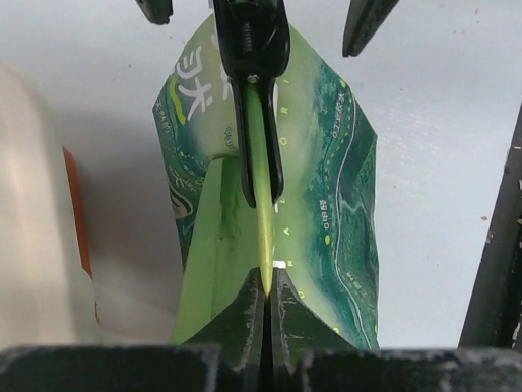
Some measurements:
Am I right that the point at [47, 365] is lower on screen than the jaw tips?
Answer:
Yes.
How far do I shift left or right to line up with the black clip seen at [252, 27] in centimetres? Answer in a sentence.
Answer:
My estimate is 0.6 cm to the left.
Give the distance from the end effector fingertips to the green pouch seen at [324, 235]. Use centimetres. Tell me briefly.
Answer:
roughly 4.5 cm
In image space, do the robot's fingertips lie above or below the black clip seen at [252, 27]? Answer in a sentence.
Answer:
The robot's fingertips appear below the black clip seen at [252, 27] in the camera image.
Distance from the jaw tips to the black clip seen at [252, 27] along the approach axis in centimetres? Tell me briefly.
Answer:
Approx. 4.3 cm.
